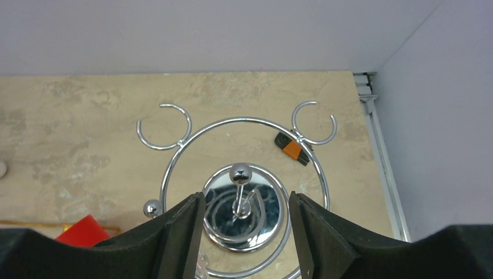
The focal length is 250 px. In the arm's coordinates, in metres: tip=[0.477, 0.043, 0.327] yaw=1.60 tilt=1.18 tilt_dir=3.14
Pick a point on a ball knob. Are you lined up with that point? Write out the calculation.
Ball knob: at (153, 206)
Going straight down, the gripper lands at: (237, 220)
Gap right in the image: about -0.068 m
Gap up in the image: about -0.006 m (measured in the arm's xy plane; from this camera angle, the point appears above the landing spot)
Image right, in the arm's axes = (cos(yaw), sin(yaw)) = (cos(1.60), sin(1.60)) = (-0.029, 1.000)
Image up, in the arm's axes = (-sin(yaw), cos(yaw)) = (-1.000, -0.029)
Move = gap right * image right + gap up * image up = -0.068 * (-0.029, 1.000) + (-0.006) * (-1.000, -0.029) = (0.008, -0.068) m
New position = tip + move = (0.477, 0.043) + (0.008, -0.068) = (0.485, -0.025) m
Length of the move = sqrt(0.008^2 + (-0.068)^2) = 0.068 m
Lined up (within 0.02 m)? 0.068 >= 0.02, so no
